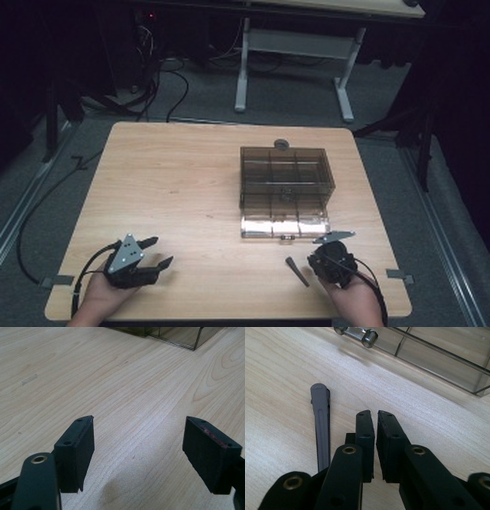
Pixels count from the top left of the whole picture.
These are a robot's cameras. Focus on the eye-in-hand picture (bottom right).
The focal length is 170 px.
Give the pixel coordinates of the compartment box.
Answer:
(447,353)

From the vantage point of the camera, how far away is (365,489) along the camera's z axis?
0.12 m

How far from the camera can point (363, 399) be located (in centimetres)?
13.5

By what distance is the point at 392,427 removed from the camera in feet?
0.27

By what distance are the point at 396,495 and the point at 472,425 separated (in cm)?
8.2

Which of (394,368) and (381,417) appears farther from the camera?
(394,368)

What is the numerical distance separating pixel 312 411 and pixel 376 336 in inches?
3.00

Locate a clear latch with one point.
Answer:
(357, 335)

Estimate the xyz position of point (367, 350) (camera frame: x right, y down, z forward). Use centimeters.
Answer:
(0.0, -6.0, 14.4)

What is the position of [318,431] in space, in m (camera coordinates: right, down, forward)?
(-0.036, 0.009, 0.122)

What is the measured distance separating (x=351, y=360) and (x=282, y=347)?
0.06m

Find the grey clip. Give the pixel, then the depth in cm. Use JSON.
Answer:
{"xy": [322, 424], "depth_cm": 12.3}

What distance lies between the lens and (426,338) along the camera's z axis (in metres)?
0.15

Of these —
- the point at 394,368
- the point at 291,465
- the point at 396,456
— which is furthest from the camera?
the point at 394,368

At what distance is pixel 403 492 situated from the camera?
2.89 inches

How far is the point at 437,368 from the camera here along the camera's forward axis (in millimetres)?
144

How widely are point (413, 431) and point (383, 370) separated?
5.7 centimetres

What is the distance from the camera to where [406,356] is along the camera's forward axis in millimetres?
144

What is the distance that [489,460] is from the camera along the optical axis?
13.0cm

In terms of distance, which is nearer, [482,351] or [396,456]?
[396,456]
